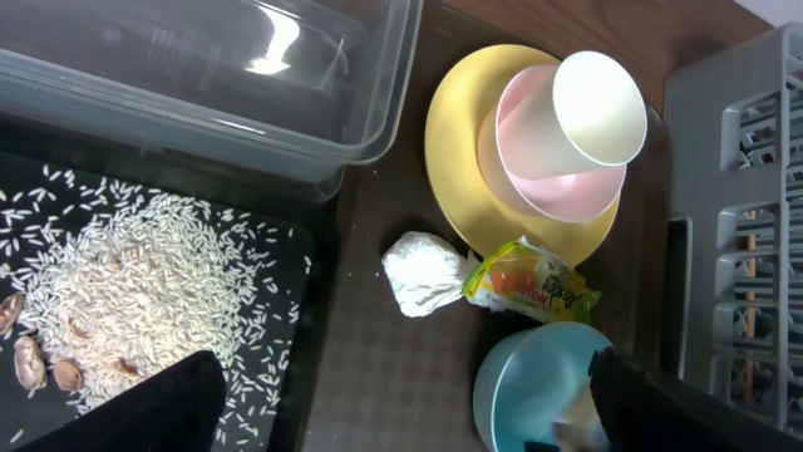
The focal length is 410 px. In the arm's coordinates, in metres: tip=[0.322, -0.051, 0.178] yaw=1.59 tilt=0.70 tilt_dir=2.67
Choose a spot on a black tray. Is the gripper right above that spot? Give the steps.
Black tray: pixel (291, 301)
Where the gripper would land: (297, 317)
Gap right in the picture ≈ -0.004 m
Gap up in the picture ≈ 0.010 m
Picture right, in the arm's axes = (cos(yaw), sin(yaw)) = (cos(1.59), sin(1.59)) = (-0.019, 1.000)
Picture up, in the arm's axes = (-sin(yaw), cos(yaw)) = (-1.000, -0.019)
Move = gap right × picture right + gap up × picture up = -0.004 × (-0.019, 1.000) + 0.010 × (-1.000, -0.019) = (-0.010, -0.004) m
New position = tip + move = (0.322, -0.051) + (-0.010, -0.004) = (0.312, -0.055) m
Distance to move = √((-0.010)² + (-0.004)²) = 0.011 m
Lined up (within 0.02 m)? 0.011 < 0.02, so yes
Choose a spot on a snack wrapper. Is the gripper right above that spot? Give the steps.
Snack wrapper: pixel (533, 283)
Where the gripper would land: (297, 317)
Gap right in the picture ≈ 0.156 m
Gap up in the picture ≈ 0.023 m
Picture right, in the arm's axes = (cos(yaw), sin(yaw)) = (cos(1.59), sin(1.59)) = (-0.019, 1.000)
Picture up, in the arm's axes = (-sin(yaw), cos(yaw)) = (-1.000, -0.019)
Move = gap right × picture right + gap up × picture up = 0.156 × (-0.019, 1.000) + 0.023 × (-1.000, -0.019) = (-0.026, 0.156) m
New position = tip + move = (0.322, -0.051) + (-0.026, 0.156) = (0.296, 0.105) m
Distance to move = √((-0.026)² + 0.156²) = 0.158 m
Lined up (within 0.02 m)? 0.158 ≥ 0.02, so no
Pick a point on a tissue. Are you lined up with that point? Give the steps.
Tissue: pixel (424, 273)
Where the gripper would land: (297, 317)
Gap right in the picture ≈ 0.077 m
Gap up in the picture ≈ 0.030 m
Picture right, in the arm's axes = (cos(yaw), sin(yaw)) = (cos(1.59), sin(1.59)) = (-0.019, 1.000)
Picture up, in the arm's axes = (-sin(yaw), cos(yaw)) = (-1.000, -0.019)
Move = gap right × picture right + gap up × picture up = 0.077 × (-0.019, 1.000) + 0.030 × (-1.000, -0.019) = (-0.031, 0.076) m
New position = tip + move = (0.322, -0.051) + (-0.031, 0.076) = (0.291, 0.025) m
Distance to move = √((-0.031)² + 0.076²) = 0.082 m
Lined up (within 0.02 m)? 0.082 ≥ 0.02, so no
